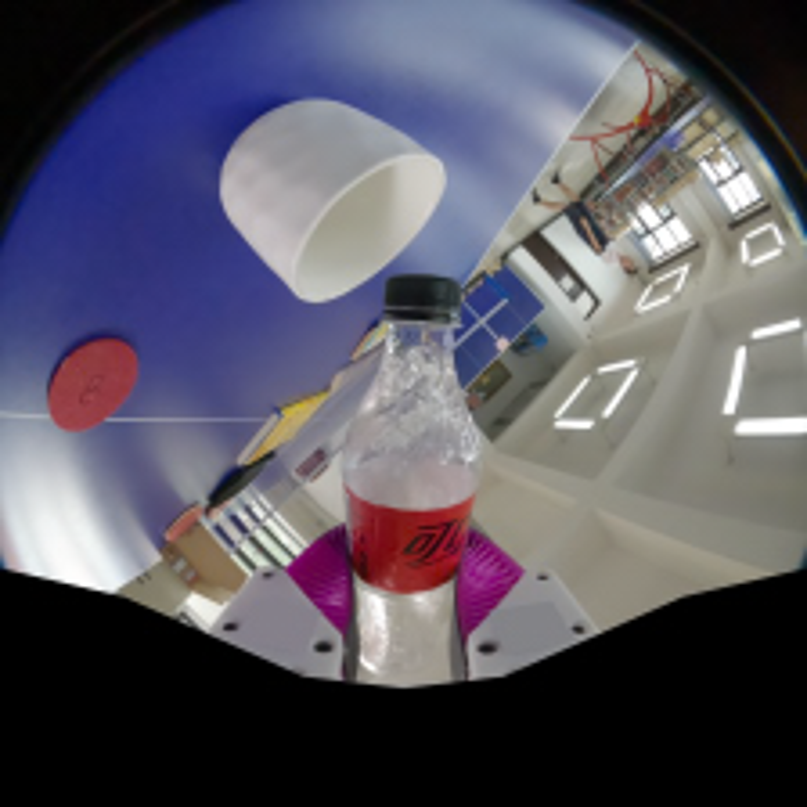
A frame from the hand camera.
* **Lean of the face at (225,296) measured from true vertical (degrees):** 90
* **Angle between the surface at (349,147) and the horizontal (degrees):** 89
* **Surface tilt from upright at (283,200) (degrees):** 4
